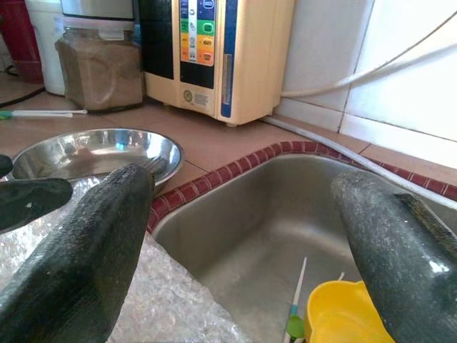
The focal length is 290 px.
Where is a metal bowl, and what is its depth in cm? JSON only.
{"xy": [73, 156], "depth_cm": 32.7}
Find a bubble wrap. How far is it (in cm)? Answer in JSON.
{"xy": [167, 307], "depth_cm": 13.9}
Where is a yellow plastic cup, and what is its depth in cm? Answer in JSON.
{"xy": [341, 314], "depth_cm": 31.4}
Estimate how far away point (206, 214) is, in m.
0.333
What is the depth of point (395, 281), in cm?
6.6
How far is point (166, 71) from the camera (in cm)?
47.5
